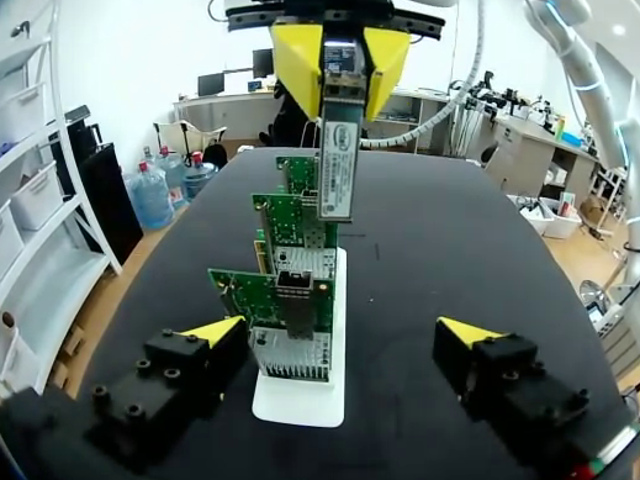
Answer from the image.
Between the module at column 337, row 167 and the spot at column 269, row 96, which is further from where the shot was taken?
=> It's the spot at column 269, row 96.
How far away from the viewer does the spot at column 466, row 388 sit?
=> Depth: 62 millimetres.
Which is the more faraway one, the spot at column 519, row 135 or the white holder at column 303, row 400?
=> The spot at column 519, row 135 is deeper.
